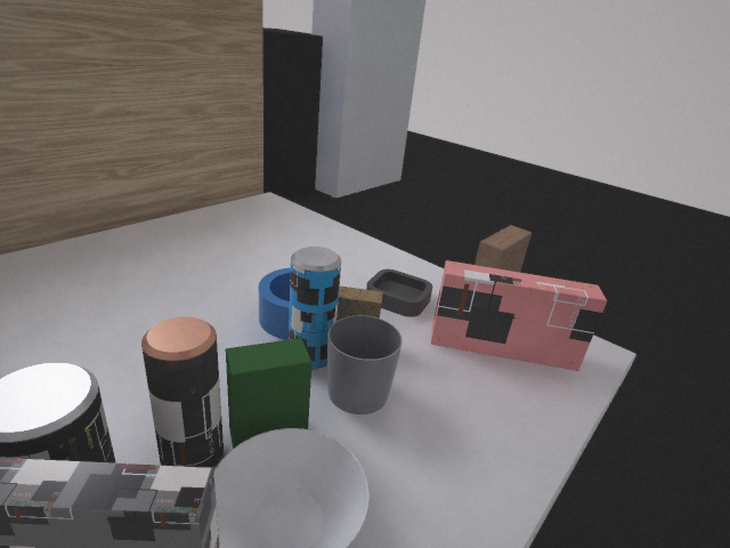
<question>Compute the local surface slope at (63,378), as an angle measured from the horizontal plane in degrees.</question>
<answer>0</answer>
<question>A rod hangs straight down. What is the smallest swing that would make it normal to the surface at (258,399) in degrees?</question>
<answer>90</answer>
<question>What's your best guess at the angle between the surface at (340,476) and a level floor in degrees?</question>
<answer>50</answer>
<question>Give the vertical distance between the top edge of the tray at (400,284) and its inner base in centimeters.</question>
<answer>1.5</answer>
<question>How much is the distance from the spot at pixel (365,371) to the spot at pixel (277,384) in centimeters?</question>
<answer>9.1</answer>
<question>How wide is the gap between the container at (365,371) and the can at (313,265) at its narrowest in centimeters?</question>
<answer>1.4</answer>
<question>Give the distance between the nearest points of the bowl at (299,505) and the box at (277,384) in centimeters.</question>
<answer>1.4</answer>
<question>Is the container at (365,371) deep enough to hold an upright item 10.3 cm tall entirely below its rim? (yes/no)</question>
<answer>no</answer>
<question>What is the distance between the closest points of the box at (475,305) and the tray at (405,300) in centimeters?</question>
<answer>3.2</answer>
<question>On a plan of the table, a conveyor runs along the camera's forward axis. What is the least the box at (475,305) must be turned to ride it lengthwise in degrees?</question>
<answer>84</answer>
